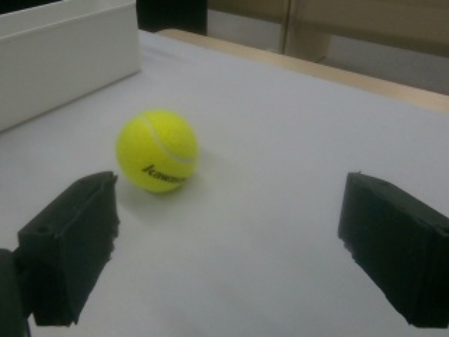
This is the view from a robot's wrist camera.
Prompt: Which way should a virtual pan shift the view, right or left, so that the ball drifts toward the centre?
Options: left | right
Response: left

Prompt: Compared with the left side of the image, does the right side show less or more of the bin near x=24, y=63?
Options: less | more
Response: less

